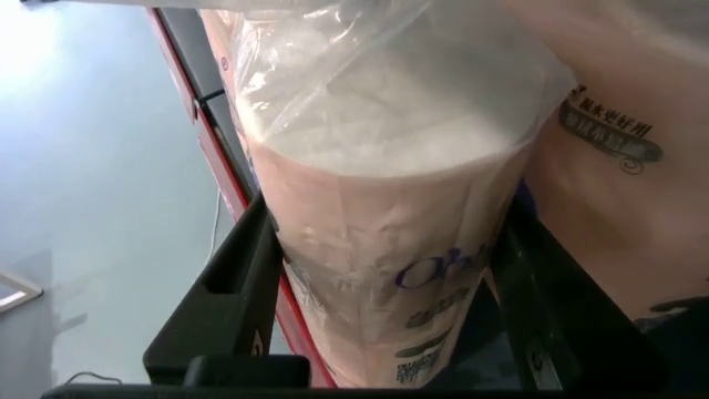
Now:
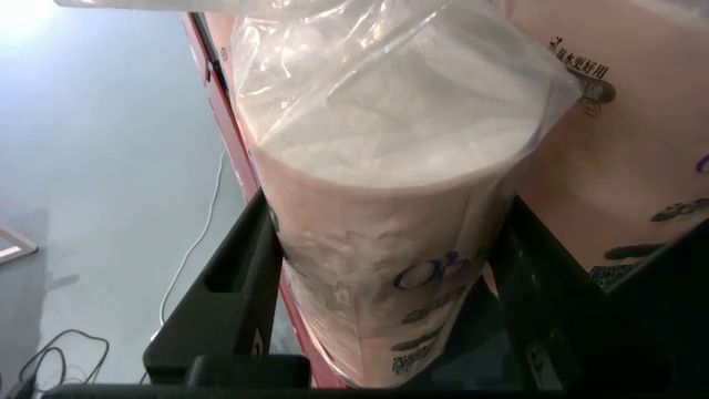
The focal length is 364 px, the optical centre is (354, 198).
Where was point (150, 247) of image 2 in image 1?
[155, 280]
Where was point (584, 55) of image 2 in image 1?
[617, 109]
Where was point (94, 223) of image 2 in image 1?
[98, 260]
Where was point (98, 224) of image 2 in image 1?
[101, 261]
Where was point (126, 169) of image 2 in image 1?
[125, 201]
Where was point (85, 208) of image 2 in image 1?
[88, 246]
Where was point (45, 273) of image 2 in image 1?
[53, 315]
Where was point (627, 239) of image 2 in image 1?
[677, 294]
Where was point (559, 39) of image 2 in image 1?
[583, 87]
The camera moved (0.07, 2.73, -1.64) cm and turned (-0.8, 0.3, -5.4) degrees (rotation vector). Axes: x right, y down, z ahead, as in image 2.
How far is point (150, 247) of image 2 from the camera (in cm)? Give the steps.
Same point in image 1: (155, 280)
Lens distortion: small
Without the rotation = (155, 280) rotated by (0.8, -0.3, 5.4) degrees = (146, 256)
Parallax in y = 256 − 247 = 9 px, too small to triangulate
Estimated depth ≈ 132.1 cm
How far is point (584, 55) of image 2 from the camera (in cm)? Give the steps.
Same point in image 1: (617, 109)
Lens distortion: small
Without the rotation = (617, 109) rotated by (0.8, -0.3, 5.4) degrees = (622, 129)
Parallax in y = 129 − 55 = 74 px
Pixels from centre = 129 − 198 = -69 px
Depth = (focal length × move down − pixels from centre × move ahead) ÷ parallax = (364 × 2.73 − (-69) × (-1.64)) ÷ 74 = (993.72 − 113.16) ÷ 74 = 880.56 ÷ 74 = 11.9 cm
